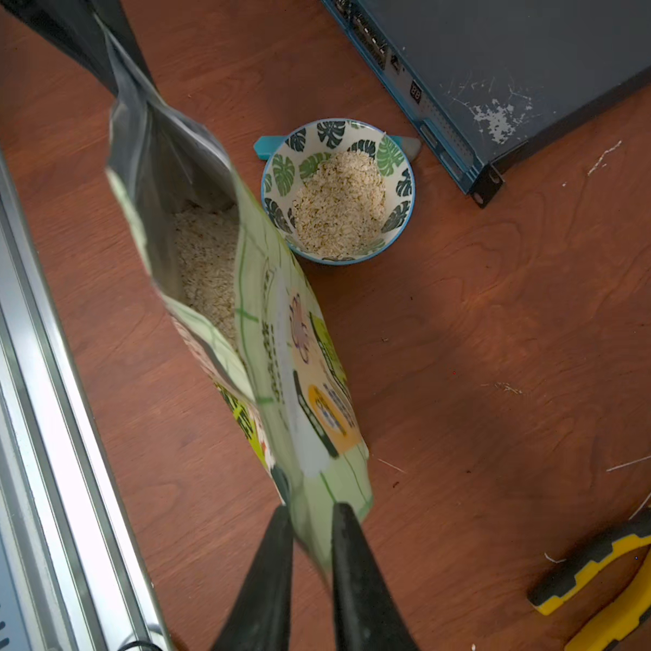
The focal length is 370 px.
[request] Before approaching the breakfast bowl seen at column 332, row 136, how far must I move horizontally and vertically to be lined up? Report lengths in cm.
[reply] right 1.1cm; up 7.9cm
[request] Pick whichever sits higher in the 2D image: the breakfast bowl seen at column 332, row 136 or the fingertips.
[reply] the breakfast bowl seen at column 332, row 136
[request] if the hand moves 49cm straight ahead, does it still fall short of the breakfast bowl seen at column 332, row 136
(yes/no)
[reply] no
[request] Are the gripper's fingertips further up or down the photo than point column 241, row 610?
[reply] up
